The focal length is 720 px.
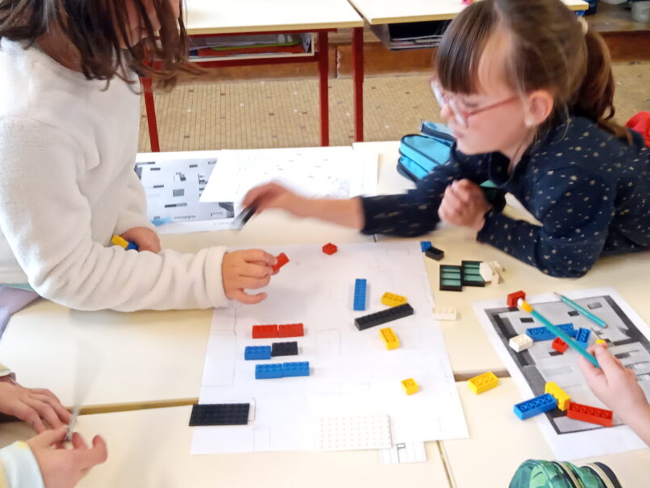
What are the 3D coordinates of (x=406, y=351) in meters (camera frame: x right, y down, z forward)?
(0.11, 0.14, 0.95)

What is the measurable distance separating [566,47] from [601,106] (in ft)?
0.41

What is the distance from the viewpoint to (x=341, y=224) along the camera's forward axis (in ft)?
4.02

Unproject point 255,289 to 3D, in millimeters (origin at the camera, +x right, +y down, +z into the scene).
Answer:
(-98, 65, 1051)

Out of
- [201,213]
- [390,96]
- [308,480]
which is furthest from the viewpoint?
[390,96]

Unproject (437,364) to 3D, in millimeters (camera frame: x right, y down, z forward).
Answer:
(144, 153, 924)

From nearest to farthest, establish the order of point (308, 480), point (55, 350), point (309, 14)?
point (308, 480) → point (55, 350) → point (309, 14)

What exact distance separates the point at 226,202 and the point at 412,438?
0.75 meters

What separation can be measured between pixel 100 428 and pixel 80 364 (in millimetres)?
133

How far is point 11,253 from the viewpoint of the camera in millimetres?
1057

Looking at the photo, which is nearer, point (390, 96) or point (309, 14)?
point (309, 14)

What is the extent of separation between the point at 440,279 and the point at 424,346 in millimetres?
165

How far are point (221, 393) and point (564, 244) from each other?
554 mm

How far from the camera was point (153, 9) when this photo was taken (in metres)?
0.94

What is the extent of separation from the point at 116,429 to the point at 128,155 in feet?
1.65

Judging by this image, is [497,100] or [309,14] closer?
[497,100]

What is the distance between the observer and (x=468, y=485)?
763 mm

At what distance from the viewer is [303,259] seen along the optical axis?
45.2 inches

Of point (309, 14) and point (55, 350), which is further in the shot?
point (309, 14)

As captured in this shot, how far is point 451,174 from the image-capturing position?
1276 millimetres

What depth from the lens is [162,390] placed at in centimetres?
90

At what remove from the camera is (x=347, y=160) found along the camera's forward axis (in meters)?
1.59

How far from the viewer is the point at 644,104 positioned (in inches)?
133
